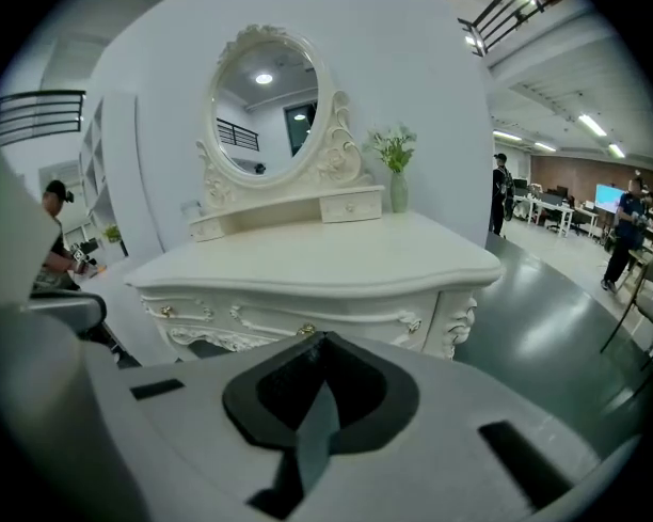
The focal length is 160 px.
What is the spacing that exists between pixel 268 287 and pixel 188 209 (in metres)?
0.71

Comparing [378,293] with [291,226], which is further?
[291,226]

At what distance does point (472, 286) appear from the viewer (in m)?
0.17

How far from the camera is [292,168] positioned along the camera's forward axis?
49.3 centimetres

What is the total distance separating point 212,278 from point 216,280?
11 millimetres

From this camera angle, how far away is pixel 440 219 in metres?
0.53

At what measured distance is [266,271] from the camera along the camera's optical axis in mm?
238

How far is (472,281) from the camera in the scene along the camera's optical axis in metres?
0.16

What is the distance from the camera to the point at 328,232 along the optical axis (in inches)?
14.93

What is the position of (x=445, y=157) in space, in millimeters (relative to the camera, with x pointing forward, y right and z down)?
(430, 430, -365)

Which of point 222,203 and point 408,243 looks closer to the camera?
point 408,243

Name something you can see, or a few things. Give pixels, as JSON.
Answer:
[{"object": "oval mirror", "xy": [265, 97]}, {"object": "gold knob", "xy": [305, 330]}]

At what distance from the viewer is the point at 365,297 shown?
17.7 centimetres

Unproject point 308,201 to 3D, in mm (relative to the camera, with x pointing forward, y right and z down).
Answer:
(481, -55, -188)

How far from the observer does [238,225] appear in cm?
59.5

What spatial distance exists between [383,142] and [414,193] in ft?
0.76

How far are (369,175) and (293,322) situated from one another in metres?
0.49

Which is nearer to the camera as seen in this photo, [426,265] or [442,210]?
[426,265]
